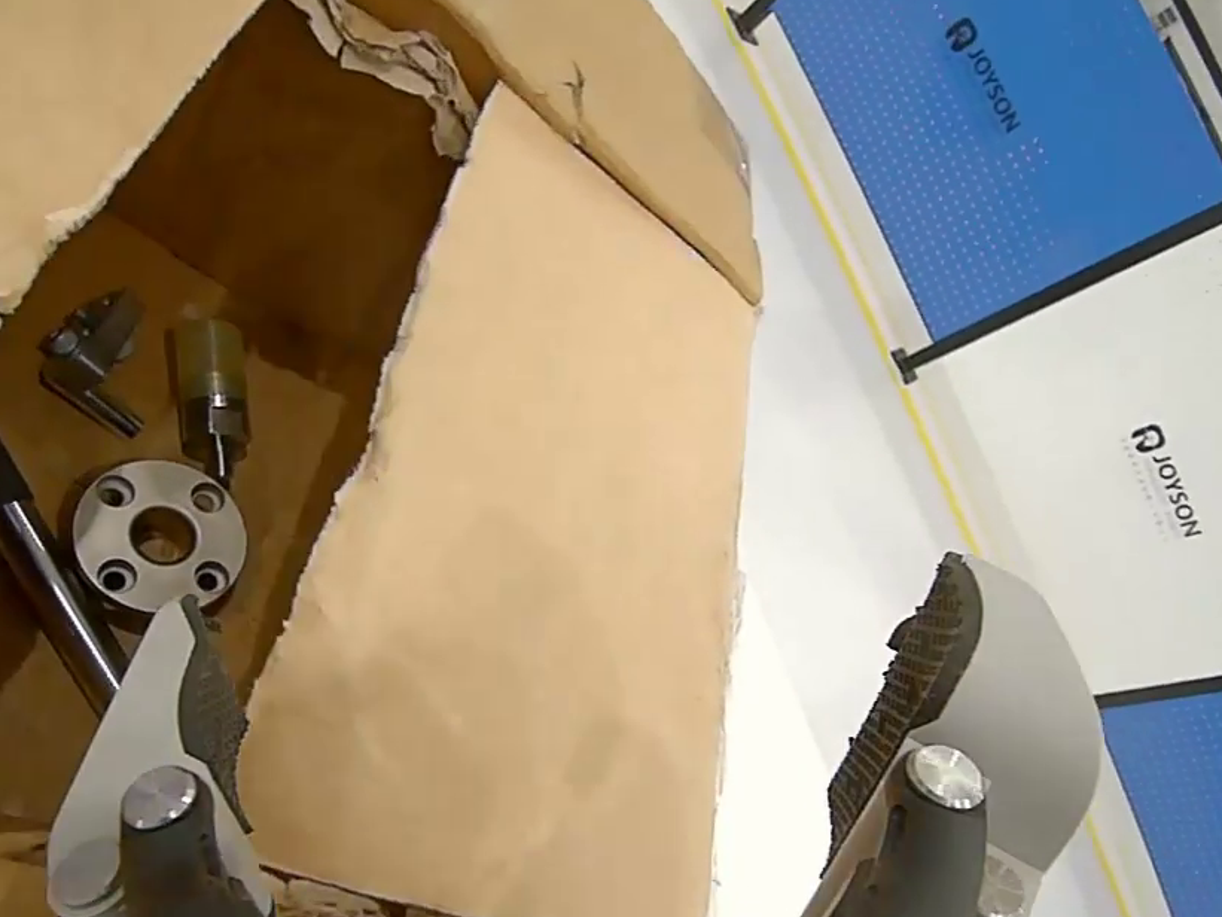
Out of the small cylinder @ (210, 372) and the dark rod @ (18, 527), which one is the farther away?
small cylinder
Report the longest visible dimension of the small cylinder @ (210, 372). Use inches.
2.6
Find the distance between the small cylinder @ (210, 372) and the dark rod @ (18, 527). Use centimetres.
9.1
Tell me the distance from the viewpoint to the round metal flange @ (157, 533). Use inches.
10.2
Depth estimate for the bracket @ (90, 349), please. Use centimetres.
25.5
